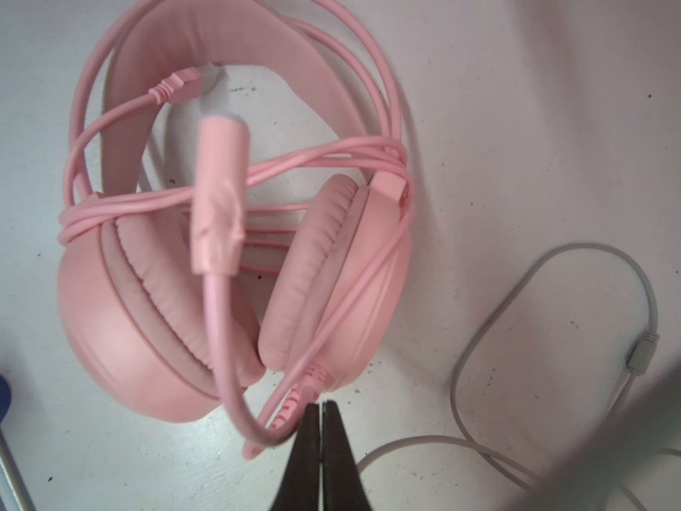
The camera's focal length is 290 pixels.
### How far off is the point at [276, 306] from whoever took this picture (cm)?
Looks like 11.2 centimeters.

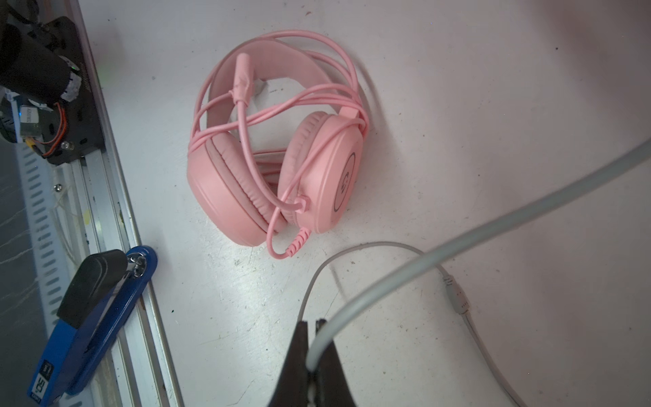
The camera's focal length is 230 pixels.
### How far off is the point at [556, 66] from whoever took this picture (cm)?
Looks like 26.0 centimeters.

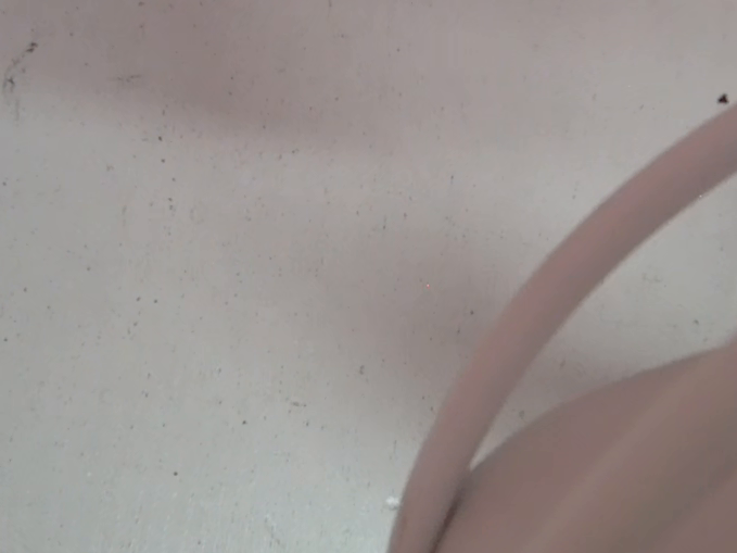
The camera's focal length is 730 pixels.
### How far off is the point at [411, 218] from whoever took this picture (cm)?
Looks like 16.6 centimeters.

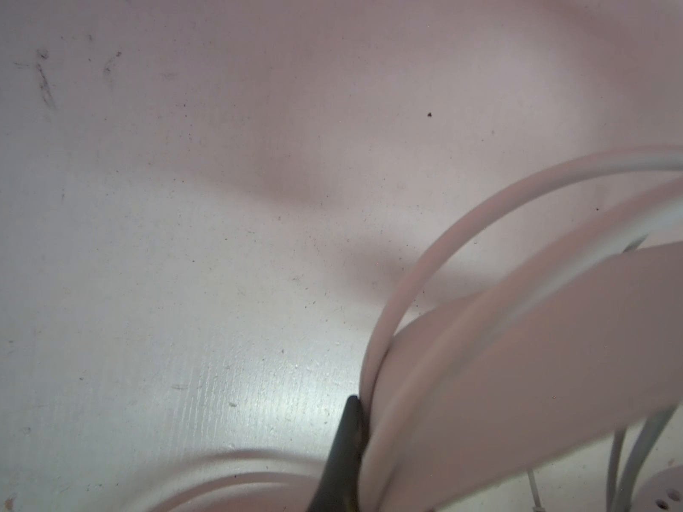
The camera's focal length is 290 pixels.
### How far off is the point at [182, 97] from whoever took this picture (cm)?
Looks like 14.5 centimeters.

